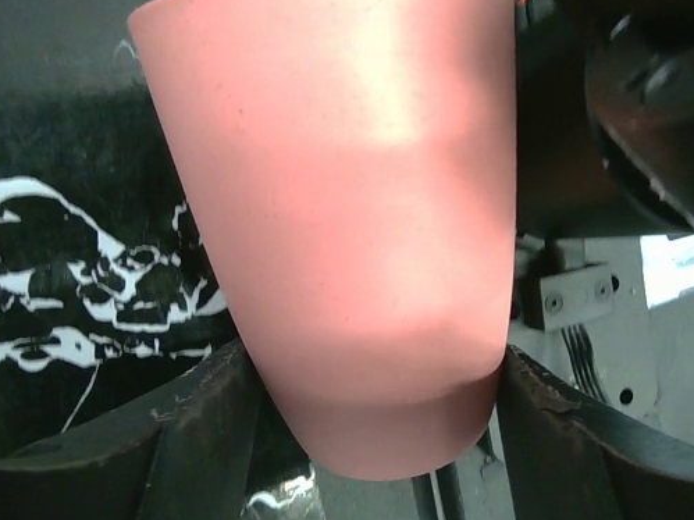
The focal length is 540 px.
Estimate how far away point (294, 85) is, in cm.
8.0
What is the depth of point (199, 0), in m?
0.077
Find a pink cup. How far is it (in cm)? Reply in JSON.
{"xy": [345, 212], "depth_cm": 9.0}
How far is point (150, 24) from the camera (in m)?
0.084
